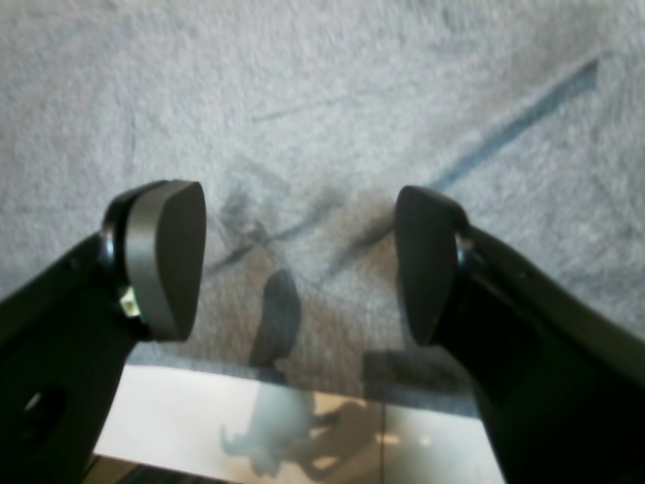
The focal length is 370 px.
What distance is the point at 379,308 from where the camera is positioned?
7.98 inches

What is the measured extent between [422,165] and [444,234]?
0.125 metres

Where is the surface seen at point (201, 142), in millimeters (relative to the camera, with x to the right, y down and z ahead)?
(-78, -64, 233)

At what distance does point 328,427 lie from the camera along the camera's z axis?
21.0 centimetres

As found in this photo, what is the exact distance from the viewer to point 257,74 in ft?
0.748

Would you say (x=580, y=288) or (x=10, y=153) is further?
(x=10, y=153)

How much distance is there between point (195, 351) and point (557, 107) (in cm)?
24.2

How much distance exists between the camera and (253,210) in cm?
22.2

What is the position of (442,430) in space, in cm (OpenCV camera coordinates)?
(6.2, 9.9, 19.7)

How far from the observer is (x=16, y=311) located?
5.8cm

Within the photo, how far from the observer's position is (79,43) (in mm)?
259

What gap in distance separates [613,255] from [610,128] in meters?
0.061

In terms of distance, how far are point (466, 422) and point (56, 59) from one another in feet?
1.200

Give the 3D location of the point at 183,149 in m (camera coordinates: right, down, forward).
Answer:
(-0.092, -0.061, 0.236)

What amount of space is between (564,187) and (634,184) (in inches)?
1.14

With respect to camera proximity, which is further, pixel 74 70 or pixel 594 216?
pixel 74 70

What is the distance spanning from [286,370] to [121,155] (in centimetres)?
18.2

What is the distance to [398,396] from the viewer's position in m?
0.201

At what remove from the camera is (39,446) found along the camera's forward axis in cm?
5.7

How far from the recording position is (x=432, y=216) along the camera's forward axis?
9.2 cm

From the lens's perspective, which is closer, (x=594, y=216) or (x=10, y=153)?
(x=594, y=216)
